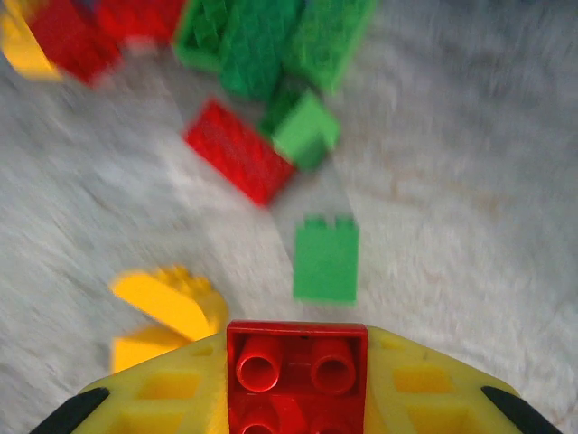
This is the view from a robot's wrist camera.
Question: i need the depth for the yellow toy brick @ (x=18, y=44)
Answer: About 23.3 cm

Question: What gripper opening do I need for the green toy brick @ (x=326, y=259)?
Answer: About 3.0 cm

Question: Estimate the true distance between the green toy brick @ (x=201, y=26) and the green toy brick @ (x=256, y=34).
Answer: About 3.5 cm

